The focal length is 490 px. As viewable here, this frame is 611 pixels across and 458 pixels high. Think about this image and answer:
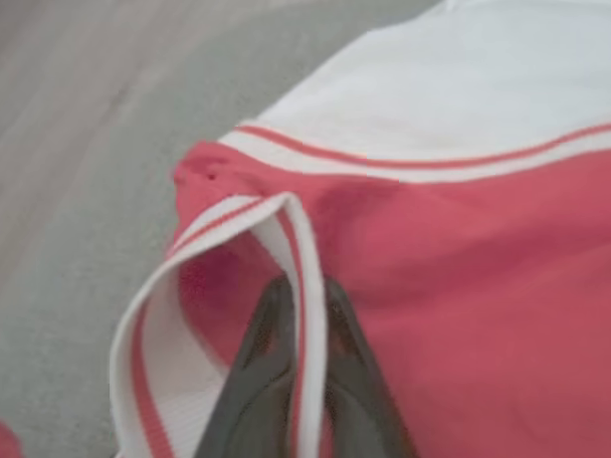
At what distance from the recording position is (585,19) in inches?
5.91

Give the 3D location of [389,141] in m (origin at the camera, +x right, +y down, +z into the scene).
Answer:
(0.024, -0.025, 0.142)

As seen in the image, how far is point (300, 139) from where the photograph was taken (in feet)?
0.500

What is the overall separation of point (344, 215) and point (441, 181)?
0.087 feet

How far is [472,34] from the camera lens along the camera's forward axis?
0.163m

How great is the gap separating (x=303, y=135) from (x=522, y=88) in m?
0.064

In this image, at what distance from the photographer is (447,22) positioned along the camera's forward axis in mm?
172

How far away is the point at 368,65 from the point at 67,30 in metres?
1.232

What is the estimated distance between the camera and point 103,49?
1.061 metres

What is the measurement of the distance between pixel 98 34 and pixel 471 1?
112.4 cm

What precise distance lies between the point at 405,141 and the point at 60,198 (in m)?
0.812

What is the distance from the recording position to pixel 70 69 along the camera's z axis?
105.9 cm

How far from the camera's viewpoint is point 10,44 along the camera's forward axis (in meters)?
1.238

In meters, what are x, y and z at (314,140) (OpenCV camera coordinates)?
(0.003, -0.027, 0.150)

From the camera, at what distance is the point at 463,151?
133 millimetres

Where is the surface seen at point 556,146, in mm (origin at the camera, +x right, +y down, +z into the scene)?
(64, -21, 125)

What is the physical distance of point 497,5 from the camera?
6.66 inches
